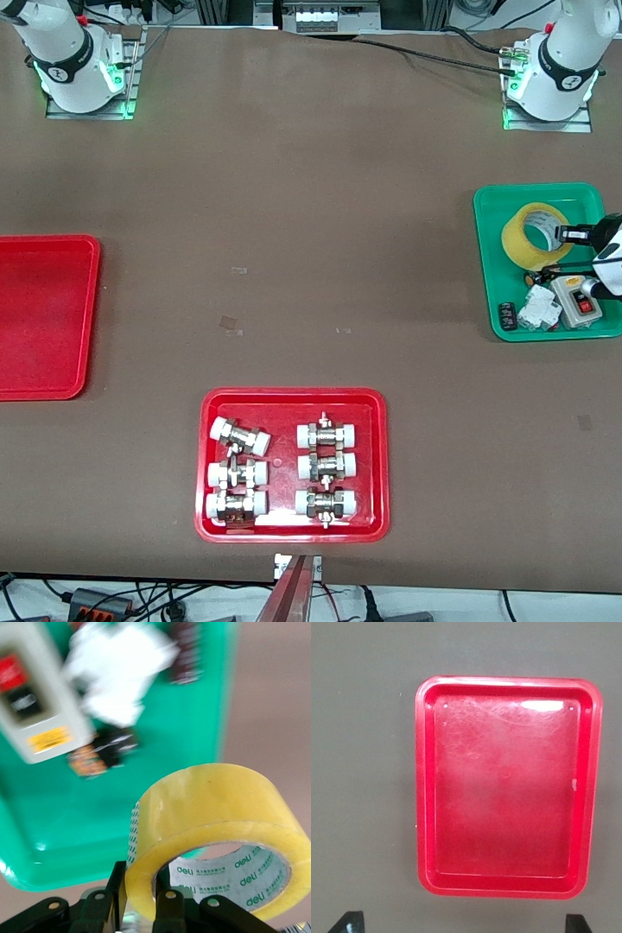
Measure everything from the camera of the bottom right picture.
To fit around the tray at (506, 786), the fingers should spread 26.7 cm.
